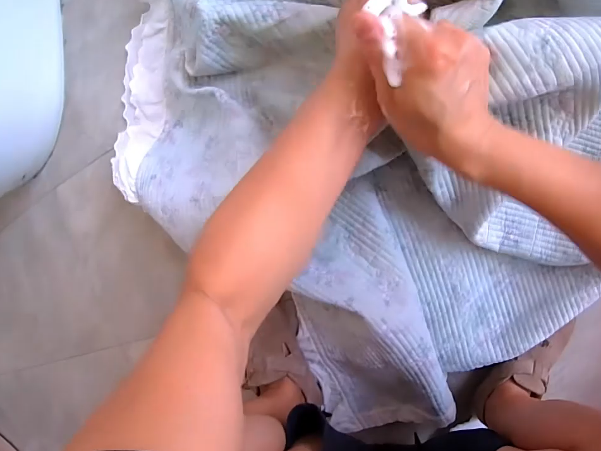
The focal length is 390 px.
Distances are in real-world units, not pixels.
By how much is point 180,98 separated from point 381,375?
467 millimetres

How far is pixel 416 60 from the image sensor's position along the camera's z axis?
7.69 inches

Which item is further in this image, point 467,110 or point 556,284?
point 556,284

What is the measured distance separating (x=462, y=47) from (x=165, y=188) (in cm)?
34.4

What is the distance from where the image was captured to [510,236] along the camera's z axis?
0.433 meters

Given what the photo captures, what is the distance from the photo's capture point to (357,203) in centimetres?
45.4

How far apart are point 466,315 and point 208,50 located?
1.485 feet

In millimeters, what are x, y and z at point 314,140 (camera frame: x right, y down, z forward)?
(8, -57, 255)

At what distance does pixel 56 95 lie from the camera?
0.510 m

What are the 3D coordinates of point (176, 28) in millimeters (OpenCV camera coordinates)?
(-171, -265, 453)

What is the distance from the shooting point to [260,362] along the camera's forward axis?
49.4 centimetres

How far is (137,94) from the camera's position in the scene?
0.499 meters

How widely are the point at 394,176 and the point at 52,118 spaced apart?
0.534 metres

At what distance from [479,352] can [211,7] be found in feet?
1.703

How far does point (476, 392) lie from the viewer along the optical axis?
1.648 ft

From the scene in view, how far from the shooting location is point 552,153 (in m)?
0.204

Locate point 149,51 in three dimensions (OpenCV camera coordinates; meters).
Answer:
(-0.220, -0.249, 0.484)

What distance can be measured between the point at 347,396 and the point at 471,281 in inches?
10.24

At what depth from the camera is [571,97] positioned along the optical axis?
10.84 inches
